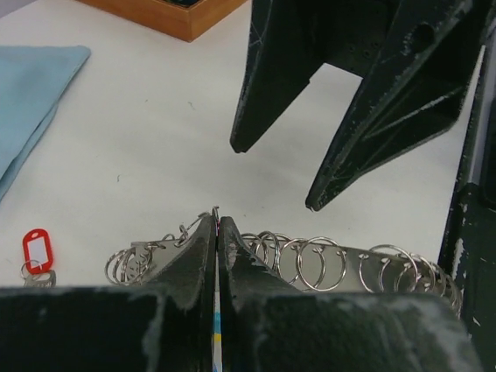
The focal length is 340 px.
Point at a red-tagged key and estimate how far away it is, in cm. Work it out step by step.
Pixel: (38, 250)
Edges: (23, 253), (50, 249)
Size in pixels = √((50 - 23)² + (253 - 249)²) = 27 px
Physical size ≈ 2.3 cm
Distance = focal length · physical size / size in pixels = 340 · 2.3 / 27 = 29.0 cm
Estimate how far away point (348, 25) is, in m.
0.169
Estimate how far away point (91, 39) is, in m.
0.517
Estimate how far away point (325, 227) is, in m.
0.323
